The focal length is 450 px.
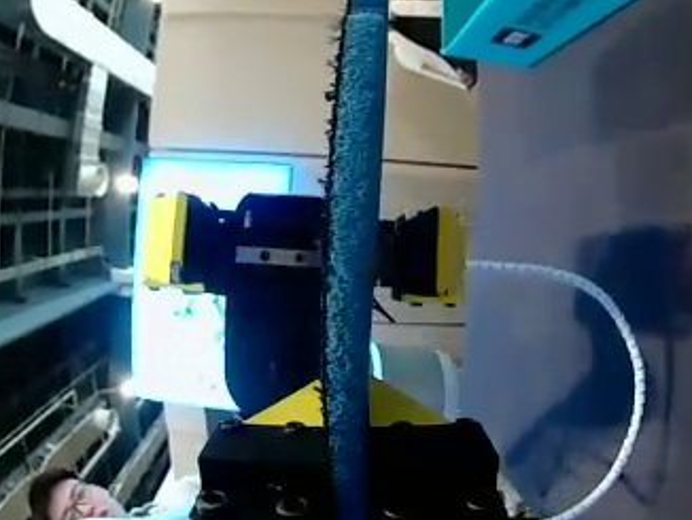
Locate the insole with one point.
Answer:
(357, 117)

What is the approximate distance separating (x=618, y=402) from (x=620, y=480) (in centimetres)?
8.7

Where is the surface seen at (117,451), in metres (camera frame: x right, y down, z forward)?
(-3.525, 3.065, 5.898)

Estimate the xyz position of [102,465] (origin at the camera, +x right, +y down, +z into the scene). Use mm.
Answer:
(-3549, 3130, 5415)

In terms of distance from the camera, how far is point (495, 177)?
2.473 ft

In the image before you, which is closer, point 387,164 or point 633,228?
point 633,228

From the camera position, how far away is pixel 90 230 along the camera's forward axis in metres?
5.857

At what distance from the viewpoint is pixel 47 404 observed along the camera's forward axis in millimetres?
4859

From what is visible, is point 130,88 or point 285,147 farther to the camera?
point 130,88

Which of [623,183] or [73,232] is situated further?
[73,232]

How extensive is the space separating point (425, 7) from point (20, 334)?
5167 mm

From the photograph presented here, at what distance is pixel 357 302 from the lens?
0.075 m

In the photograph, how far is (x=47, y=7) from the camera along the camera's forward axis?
312.9cm

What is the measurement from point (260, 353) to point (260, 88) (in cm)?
186.7

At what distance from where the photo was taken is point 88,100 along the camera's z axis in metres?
4.759

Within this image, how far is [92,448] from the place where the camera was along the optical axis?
17.439 ft

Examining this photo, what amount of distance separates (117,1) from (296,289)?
6417 millimetres

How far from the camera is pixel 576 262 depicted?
0.497m
